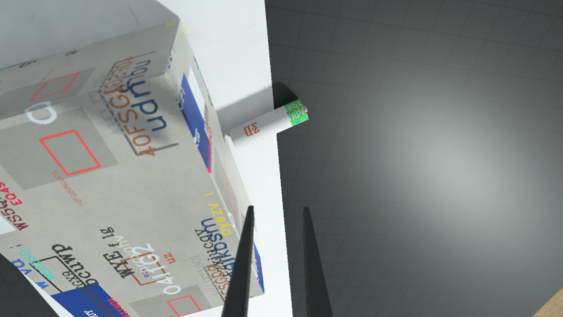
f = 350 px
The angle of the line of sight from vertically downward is 38 deg.
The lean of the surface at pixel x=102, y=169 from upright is 90 deg.
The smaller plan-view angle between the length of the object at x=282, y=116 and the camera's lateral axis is 22 deg.
